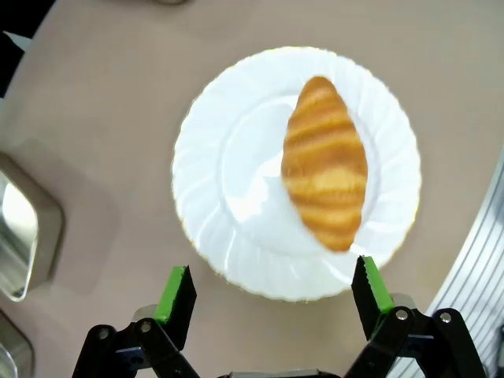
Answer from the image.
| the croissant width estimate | 69 millimetres |
